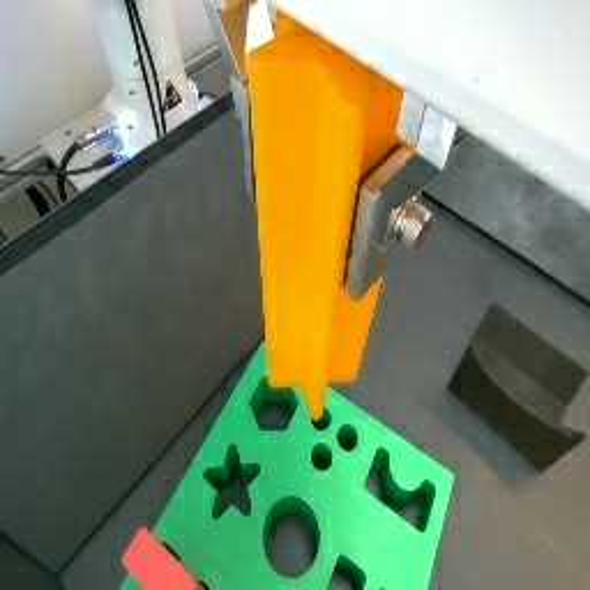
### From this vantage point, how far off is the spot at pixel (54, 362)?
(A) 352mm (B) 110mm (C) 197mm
(A)

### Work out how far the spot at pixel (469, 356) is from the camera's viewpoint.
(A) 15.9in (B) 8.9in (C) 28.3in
(A)

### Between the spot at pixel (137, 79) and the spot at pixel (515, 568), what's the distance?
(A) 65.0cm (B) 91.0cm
(A)

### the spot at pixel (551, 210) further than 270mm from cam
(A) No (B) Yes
(B)

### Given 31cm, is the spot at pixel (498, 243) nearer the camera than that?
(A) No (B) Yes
(A)

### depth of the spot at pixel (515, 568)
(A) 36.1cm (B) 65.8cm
(A)

